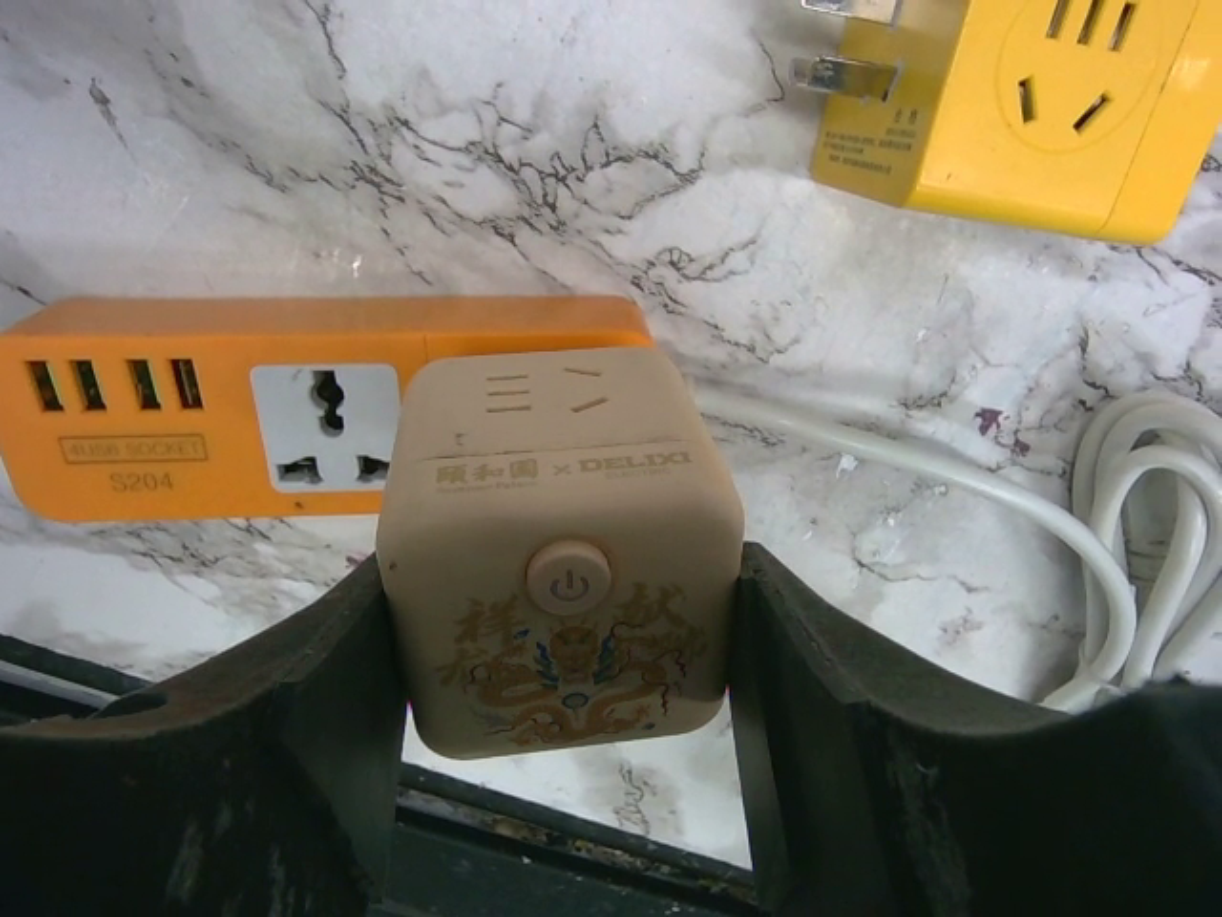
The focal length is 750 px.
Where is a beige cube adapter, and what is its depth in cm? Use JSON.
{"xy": [562, 524], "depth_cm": 11.2}
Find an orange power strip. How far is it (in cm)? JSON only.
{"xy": [149, 409], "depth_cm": 17.6}
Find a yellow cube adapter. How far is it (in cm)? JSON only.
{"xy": [1062, 115], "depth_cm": 13.9}
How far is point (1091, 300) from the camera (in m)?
0.22
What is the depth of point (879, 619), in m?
0.27
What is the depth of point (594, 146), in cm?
18.9
